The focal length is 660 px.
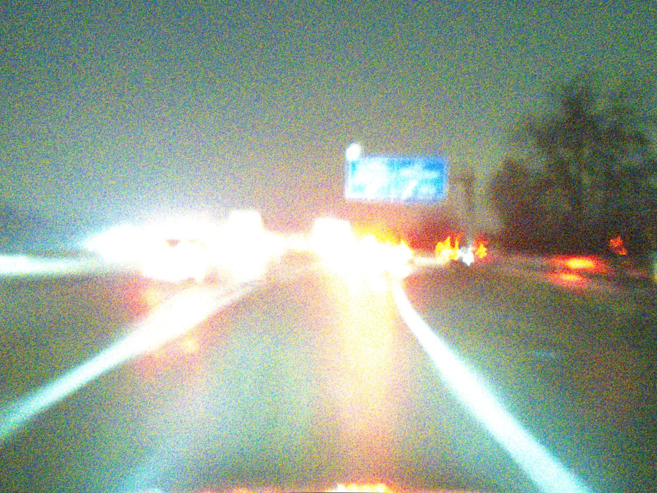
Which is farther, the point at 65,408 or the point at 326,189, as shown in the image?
the point at 326,189

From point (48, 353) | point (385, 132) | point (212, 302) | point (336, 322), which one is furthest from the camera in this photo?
point (385, 132)

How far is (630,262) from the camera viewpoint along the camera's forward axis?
16.2 metres

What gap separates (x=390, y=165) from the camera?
180ft

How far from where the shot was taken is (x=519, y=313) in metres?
15.3

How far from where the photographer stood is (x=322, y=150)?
181ft

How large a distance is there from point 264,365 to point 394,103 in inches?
1886

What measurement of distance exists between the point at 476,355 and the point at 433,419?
150 inches

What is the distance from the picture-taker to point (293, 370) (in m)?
8.08

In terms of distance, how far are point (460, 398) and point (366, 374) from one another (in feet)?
4.65

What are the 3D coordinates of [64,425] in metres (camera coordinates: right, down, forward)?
(-2.26, 1.46, 5.69)

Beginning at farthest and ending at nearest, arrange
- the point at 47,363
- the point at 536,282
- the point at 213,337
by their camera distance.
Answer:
1. the point at 536,282
2. the point at 213,337
3. the point at 47,363

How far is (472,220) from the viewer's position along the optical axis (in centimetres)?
5482

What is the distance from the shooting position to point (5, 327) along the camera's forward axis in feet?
38.4

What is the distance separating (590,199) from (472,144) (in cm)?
1974

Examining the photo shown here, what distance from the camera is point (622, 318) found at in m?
14.3

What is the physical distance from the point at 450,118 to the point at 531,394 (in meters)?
48.9

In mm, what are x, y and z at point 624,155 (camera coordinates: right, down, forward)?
(15604, -4586, 34891)

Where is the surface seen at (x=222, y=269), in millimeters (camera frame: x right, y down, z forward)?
(-3419, 703, 21486)

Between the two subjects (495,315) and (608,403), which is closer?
(608,403)

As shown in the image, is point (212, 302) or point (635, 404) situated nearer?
point (635, 404)

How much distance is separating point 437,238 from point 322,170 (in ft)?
35.9

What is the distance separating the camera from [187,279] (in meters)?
21.3
